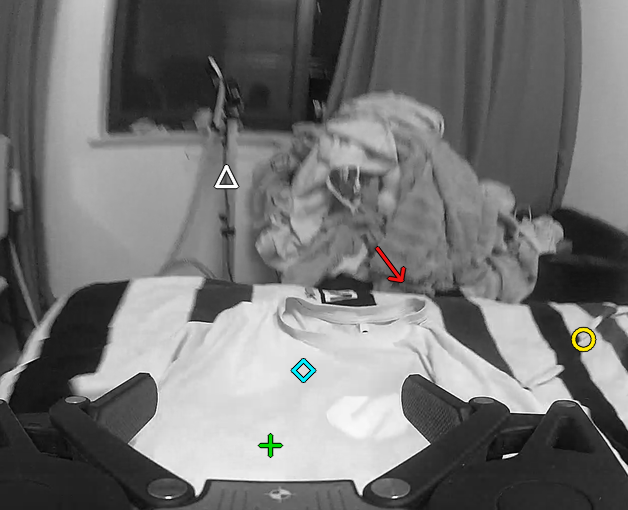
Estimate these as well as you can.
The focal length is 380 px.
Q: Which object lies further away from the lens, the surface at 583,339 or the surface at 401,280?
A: The surface at 401,280.
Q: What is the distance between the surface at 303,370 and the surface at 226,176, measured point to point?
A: About 100.2cm.
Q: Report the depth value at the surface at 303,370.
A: About 43.8cm.
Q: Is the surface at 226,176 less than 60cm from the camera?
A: Nope.
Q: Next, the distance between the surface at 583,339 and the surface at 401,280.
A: About 57.8cm.
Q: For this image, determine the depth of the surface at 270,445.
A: About 31.7cm.
